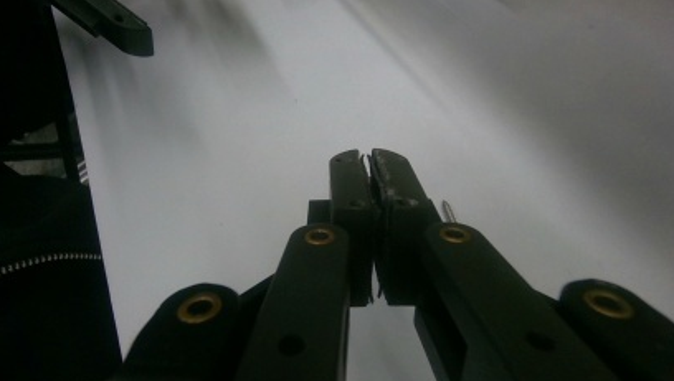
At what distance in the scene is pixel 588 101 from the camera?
145 millimetres

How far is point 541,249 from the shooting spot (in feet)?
0.42

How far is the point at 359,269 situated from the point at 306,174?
3.78 inches

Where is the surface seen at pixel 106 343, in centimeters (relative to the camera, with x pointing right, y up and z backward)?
(-11.7, -7.8, -18.3)

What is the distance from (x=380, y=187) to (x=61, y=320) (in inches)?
7.66

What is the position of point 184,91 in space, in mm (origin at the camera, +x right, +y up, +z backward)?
(-96, 62, -225)

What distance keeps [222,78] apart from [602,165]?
0.653 feet

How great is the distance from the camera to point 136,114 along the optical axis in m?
0.23

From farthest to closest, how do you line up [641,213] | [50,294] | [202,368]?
[50,294] > [641,213] > [202,368]

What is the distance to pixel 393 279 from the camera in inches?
3.26

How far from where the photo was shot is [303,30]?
0.700 feet

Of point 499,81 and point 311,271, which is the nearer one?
point 311,271

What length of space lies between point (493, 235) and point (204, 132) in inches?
6.31

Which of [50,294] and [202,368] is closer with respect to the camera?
[202,368]

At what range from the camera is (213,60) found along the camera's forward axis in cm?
22.8

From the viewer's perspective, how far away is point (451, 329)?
0.07 m

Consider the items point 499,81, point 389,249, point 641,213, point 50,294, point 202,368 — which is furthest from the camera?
point 50,294

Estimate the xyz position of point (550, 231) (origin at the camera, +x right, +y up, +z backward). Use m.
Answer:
(0.079, -0.015, -0.130)

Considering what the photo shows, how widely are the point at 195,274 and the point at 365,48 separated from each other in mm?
145

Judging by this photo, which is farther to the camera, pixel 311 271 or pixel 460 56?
pixel 460 56

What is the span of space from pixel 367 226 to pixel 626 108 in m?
0.13

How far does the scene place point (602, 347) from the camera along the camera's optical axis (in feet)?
0.17

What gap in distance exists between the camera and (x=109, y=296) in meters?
0.20
